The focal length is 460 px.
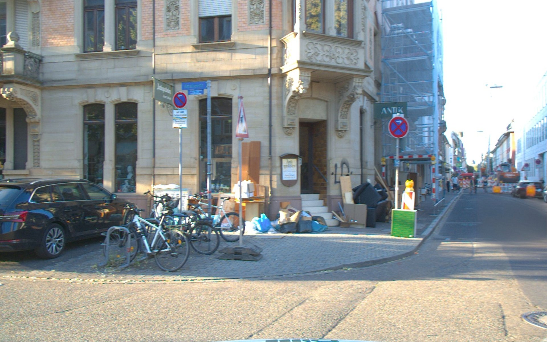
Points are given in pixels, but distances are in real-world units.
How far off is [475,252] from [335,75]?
654 centimetres

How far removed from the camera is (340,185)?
14940mm

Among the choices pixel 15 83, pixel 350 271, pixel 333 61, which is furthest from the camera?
pixel 15 83

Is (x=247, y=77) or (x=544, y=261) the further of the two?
(x=247, y=77)

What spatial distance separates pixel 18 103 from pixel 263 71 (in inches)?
350

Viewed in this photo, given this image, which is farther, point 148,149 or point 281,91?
point 148,149

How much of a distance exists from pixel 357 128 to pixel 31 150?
11.3 m

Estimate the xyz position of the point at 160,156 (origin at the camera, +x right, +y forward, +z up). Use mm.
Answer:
(-3758, 14762, 375)

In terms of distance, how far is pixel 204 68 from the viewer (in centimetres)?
1449

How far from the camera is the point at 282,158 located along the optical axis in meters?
14.0

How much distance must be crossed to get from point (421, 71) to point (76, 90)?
44.2 ft

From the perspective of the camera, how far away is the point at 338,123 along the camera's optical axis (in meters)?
14.9

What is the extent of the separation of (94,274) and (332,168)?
8.81 m

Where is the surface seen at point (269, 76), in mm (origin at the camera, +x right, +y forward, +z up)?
(-257, 14001, 2661)

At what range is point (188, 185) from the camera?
14.5 metres

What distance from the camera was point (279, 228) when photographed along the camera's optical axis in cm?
1323

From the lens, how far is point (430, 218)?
17.6 m

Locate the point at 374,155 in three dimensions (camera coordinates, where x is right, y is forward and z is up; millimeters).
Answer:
(3935, 18775, 495)

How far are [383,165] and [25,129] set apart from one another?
13935 mm

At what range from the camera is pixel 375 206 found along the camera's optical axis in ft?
48.0

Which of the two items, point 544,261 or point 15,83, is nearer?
point 544,261

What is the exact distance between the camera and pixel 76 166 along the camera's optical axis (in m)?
15.6

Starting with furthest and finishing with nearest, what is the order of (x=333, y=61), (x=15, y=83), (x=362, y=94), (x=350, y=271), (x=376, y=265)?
(x=362, y=94) > (x=15, y=83) > (x=333, y=61) > (x=376, y=265) > (x=350, y=271)
